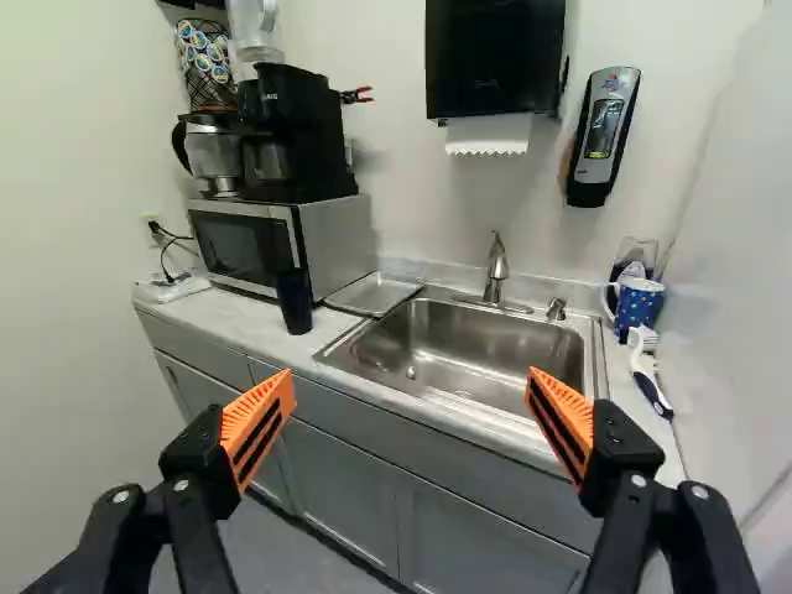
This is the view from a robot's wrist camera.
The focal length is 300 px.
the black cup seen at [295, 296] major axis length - 7 inches.
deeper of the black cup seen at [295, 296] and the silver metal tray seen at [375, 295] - The silver metal tray.
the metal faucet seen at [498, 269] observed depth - 35 inches.
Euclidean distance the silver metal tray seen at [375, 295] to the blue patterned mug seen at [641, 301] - 30 inches.
